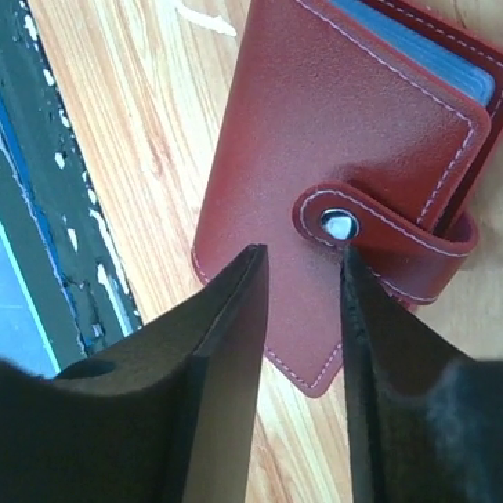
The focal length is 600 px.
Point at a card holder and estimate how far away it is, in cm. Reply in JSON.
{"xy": [366, 116], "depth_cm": 13.4}
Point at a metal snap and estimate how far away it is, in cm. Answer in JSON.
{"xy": [339, 223], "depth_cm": 14.3}
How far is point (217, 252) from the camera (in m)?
0.180
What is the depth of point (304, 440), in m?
0.234
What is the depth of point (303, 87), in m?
0.143
